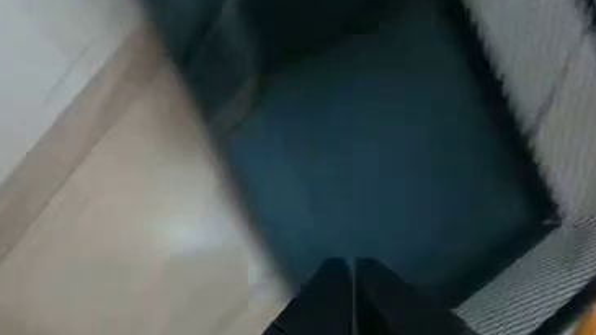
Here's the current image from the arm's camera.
Input: Give me the range from the camera to pixel (583,139). Use inches.
Output: ~8 inches
Input: Depth reading at pixel (423,102) (inches)?
Output: ~7 inches
Input: Camera-to-pixel (72,303) range (inches)?
Output: ~5 inches
Input: Assess if pixel (363,66) is at a larger distance from the camera than pixel (121,293). Write 1 for yes and 0 for no.
Output: 1
Input: If you measured straight from pixel (268,72) to pixel (121,293) with a ruler, what would you get (inches)?
Output: ~3 inches
Input: Compute the depth of pixel (98,43) in camera coordinates. Use inches.
Output: ~6 inches
Input: Say whether pixel (268,72) is located less than 10 inches from the camera that shot this. Write 1 for yes and 0 for no.
Output: 1
